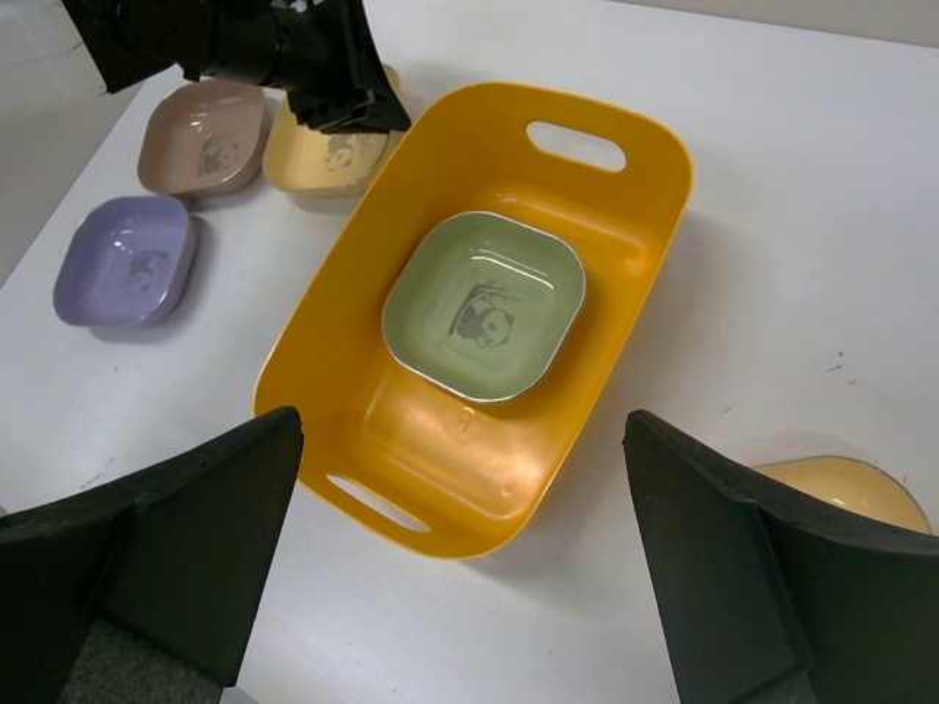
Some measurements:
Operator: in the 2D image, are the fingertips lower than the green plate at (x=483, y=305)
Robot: Yes
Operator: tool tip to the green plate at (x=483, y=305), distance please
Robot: 0.33 m
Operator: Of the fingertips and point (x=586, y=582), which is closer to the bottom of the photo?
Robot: Point (x=586, y=582)
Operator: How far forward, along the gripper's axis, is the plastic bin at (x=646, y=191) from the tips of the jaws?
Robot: 0.28 m
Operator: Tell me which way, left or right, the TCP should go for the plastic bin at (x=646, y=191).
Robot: Right
